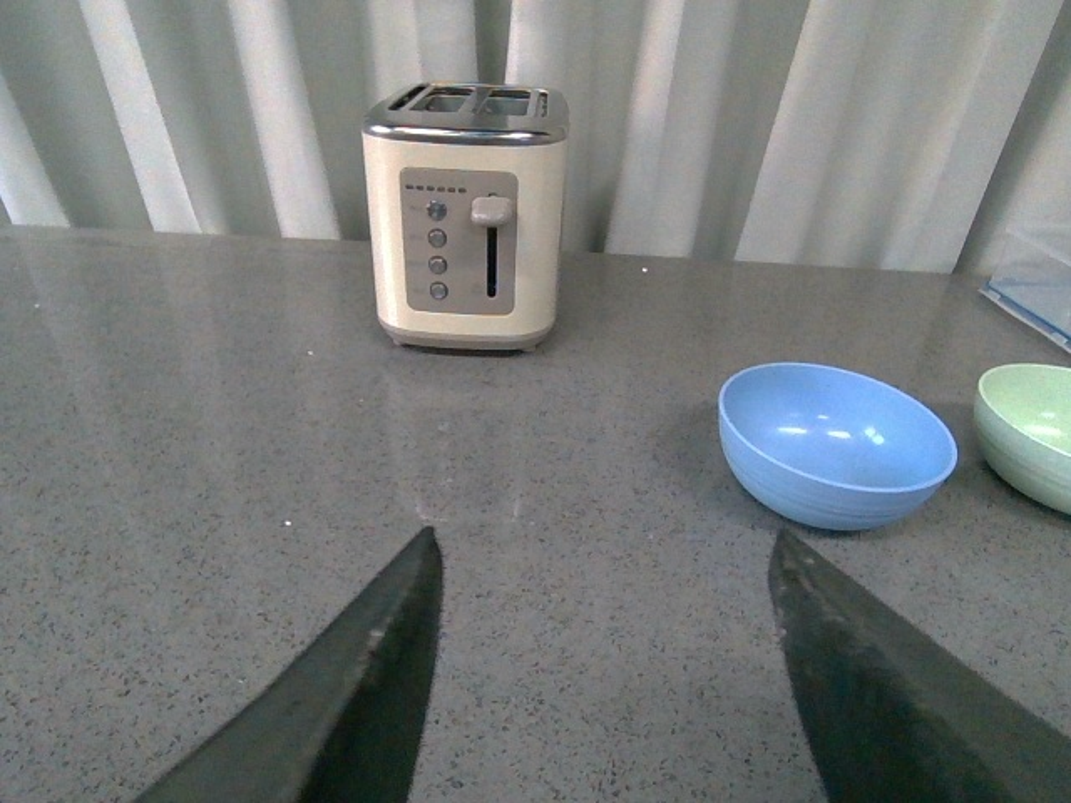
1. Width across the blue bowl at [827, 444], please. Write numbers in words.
Thirteen centimetres
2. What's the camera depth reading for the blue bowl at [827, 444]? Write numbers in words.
Forty-four centimetres
